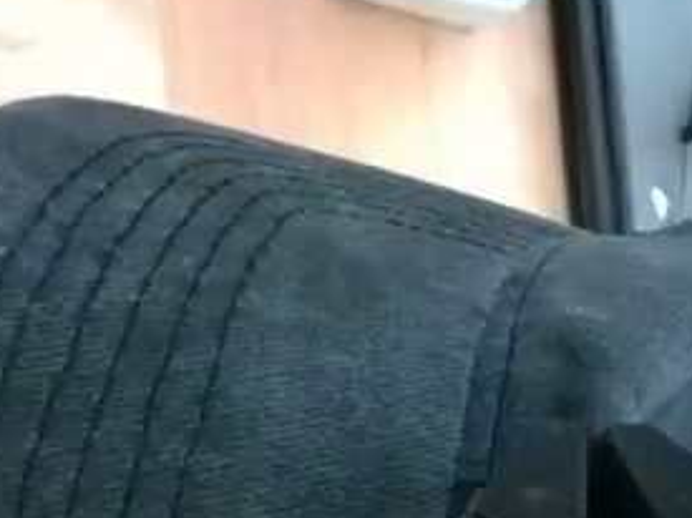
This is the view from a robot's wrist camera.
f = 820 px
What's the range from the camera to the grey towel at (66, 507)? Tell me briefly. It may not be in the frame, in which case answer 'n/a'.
n/a
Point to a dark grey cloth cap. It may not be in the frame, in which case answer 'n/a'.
(205, 373)
